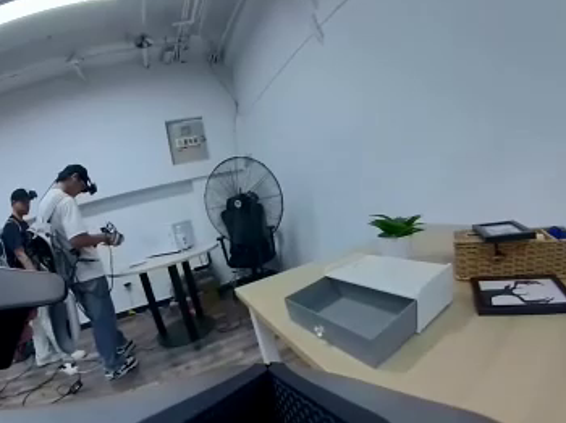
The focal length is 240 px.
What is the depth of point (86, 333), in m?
2.331
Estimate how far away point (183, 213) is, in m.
2.850
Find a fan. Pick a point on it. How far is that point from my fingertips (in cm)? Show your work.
Where the fingertips would meet: pixel (257, 361), depth ≈ 10.7 cm
Fan: pixel (241, 192), depth ≈ 225.6 cm
Forward = object depth - fingertip depth = 225.6 - 10.7 = 214.9 cm
Right of the fingertips ≈ -28.6 cm
Down from the fingertips ≈ -56.9 cm
Total distance = √(forward² + right² + down²) = √(214.9² + (-28.6)² + (-56.9)²) = 224.1 cm
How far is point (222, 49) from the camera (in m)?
2.560
